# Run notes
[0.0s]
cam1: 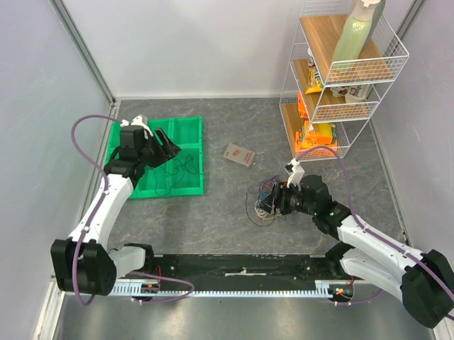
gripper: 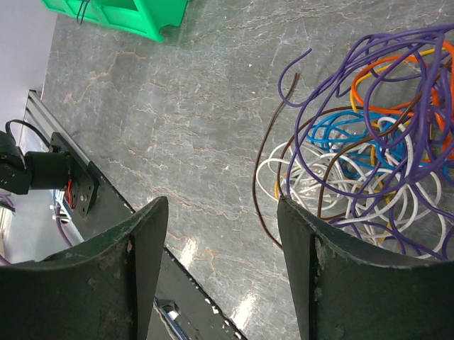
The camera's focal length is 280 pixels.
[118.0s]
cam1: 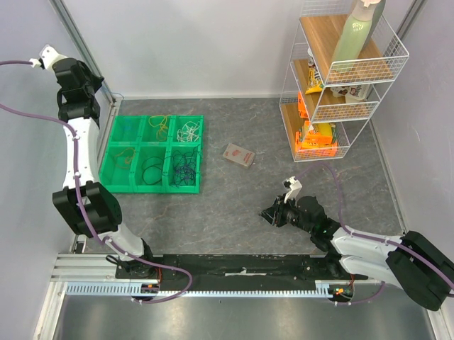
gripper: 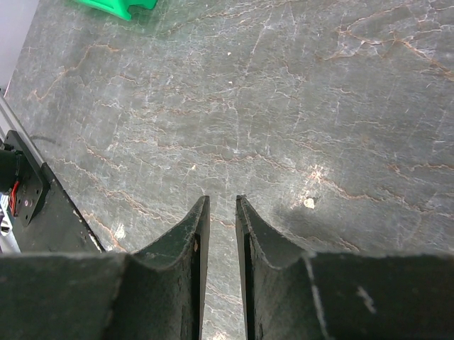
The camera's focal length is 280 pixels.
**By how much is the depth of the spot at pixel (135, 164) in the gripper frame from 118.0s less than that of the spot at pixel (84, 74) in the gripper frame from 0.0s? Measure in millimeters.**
198

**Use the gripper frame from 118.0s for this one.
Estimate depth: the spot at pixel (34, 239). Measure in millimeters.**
358

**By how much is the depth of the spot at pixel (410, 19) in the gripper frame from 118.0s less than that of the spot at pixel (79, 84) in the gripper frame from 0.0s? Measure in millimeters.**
325

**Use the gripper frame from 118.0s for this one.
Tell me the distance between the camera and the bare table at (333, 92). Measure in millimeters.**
169

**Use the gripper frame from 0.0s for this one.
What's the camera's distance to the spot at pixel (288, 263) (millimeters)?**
126

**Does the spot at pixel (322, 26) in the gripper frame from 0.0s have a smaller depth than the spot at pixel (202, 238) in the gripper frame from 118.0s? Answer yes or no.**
No.

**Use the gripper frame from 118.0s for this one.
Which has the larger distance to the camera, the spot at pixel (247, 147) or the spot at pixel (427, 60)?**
spot at pixel (247, 147)

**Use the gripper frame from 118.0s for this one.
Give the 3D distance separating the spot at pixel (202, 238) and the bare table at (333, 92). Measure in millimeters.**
124

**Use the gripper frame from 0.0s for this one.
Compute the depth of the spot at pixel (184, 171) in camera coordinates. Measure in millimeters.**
303

